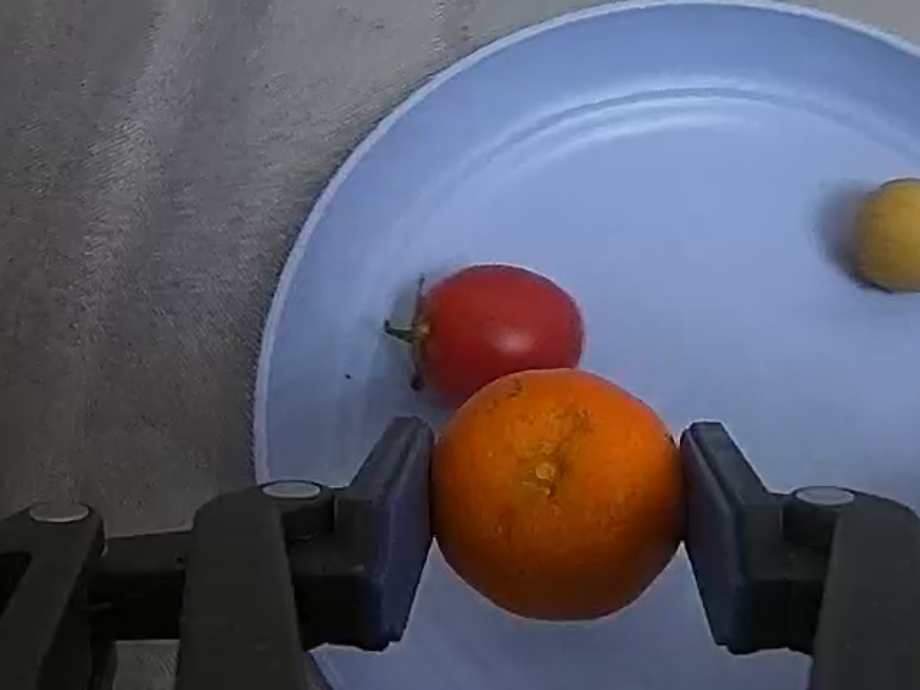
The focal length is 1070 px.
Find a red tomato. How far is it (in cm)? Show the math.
Position in the image: (493, 319)
Edges: (413, 350), (573, 301)
Span in the image = sqrt((573 - 413)^2 + (350 - 301)^2) = 167 px
Real span ≈ 3.3 cm
Distance = focal length * real span / span in the image = 1070 * 3.3 / 167 = 21.1 cm
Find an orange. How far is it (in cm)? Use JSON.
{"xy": [558, 482], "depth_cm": 12.8}
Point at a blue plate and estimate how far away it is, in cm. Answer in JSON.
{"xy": [677, 157], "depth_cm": 25.1}
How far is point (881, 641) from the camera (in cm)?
7.4
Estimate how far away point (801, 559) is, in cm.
10.1
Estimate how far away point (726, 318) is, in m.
0.235
